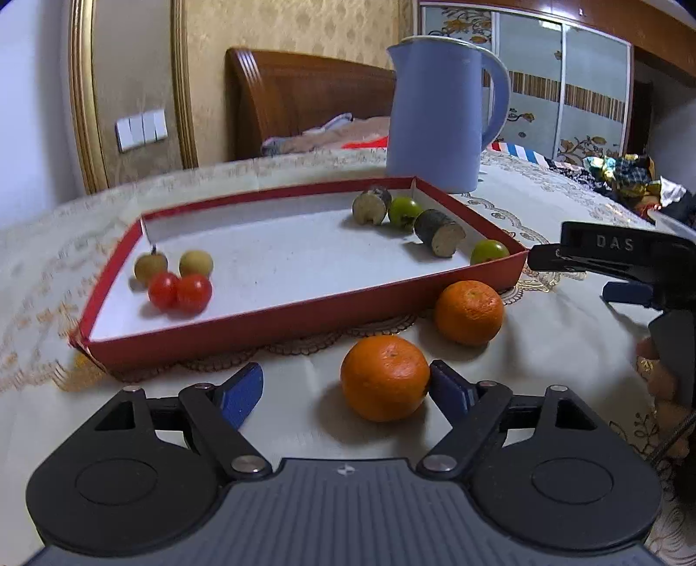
**Question:** Which one's further back, the point at (222, 396) or the point at (187, 365)?
**Answer:** the point at (187, 365)

**Question:** Which one's further back, the point at (309, 116) or the point at (135, 155)?
**Answer:** the point at (309, 116)

**Question:** Which one's further back, the point at (486, 28) or the point at (372, 409)?
**Answer:** the point at (486, 28)

